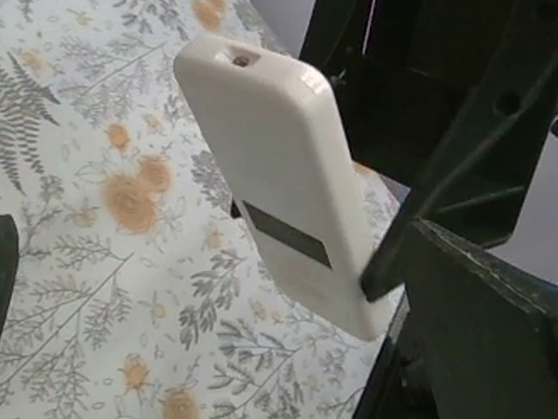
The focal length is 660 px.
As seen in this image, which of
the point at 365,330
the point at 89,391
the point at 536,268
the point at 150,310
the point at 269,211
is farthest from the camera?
the point at 536,268

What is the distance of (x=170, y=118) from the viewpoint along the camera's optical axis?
0.53m

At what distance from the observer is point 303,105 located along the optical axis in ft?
0.56

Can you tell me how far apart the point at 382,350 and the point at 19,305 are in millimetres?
356

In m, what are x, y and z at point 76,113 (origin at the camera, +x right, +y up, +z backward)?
(-0.143, 0.067, -0.451)

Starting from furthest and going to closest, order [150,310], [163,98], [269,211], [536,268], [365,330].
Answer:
1. [536,268]
2. [163,98]
3. [150,310]
4. [365,330]
5. [269,211]

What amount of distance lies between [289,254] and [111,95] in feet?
0.97

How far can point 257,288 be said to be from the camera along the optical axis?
51.6cm

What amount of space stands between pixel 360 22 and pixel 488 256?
172 mm

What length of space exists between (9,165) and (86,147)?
0.07 m

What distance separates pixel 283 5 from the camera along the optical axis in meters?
0.79

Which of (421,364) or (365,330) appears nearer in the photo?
(365,330)

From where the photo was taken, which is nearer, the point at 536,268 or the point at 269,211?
the point at 269,211

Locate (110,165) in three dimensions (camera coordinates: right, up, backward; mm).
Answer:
(-118, 31, -454)

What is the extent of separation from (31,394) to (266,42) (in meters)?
0.50

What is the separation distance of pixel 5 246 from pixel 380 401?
469 mm

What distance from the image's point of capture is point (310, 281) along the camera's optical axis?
24.7cm

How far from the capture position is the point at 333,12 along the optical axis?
0.27 meters

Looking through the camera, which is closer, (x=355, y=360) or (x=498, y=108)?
(x=498, y=108)

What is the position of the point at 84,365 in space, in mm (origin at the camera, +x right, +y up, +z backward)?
(-109, -87, -367)

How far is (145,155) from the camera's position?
0.49 m

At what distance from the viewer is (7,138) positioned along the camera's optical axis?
394 millimetres

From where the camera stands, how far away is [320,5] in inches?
10.57
